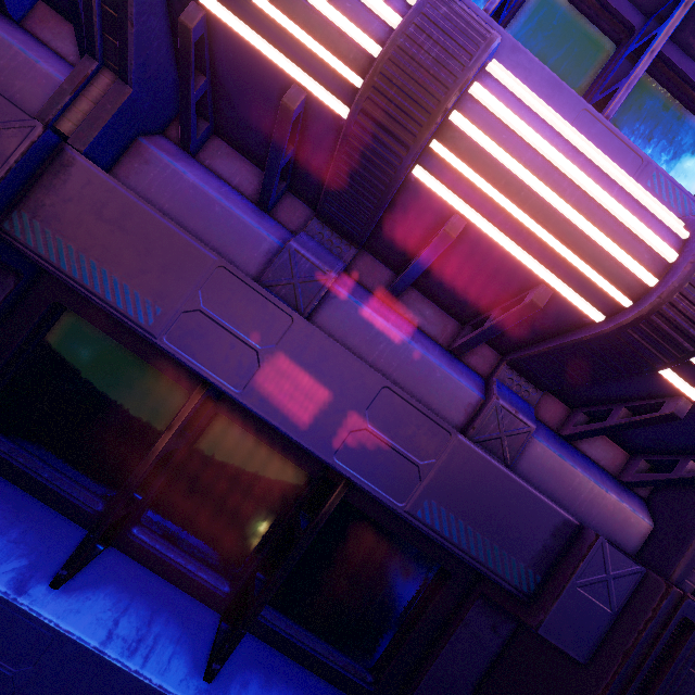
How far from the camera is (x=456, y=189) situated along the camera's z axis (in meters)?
1.90

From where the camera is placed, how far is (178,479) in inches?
111

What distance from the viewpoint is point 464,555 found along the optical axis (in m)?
2.32

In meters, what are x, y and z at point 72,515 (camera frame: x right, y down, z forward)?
(-2.03, 1.24, 2.56)

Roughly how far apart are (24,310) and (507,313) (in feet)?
11.1

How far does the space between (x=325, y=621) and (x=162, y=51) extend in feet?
14.1

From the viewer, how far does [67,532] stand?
2488 millimetres

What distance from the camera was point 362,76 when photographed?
1749 mm

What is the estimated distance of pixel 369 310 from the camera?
2.54 metres

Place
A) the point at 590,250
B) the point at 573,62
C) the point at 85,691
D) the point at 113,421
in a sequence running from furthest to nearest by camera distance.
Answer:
the point at 573,62
the point at 113,421
the point at 85,691
the point at 590,250

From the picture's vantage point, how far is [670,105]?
3.24 m

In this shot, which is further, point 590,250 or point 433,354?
point 433,354

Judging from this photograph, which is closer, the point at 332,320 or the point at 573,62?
the point at 332,320

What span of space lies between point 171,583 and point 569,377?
3.32 meters

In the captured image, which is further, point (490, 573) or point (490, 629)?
point (490, 629)

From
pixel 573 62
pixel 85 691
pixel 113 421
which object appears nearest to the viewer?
pixel 85 691

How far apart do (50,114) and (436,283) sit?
2623 mm

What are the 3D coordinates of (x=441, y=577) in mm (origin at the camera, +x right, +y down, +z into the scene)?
(799, 1953, 2955)

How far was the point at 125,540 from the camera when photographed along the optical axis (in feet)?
8.54

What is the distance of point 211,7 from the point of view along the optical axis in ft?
5.93

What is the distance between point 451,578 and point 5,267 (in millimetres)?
4070

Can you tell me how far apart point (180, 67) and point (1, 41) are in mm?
1344

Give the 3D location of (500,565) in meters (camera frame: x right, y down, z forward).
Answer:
(1.03, 1.47, 2.34)
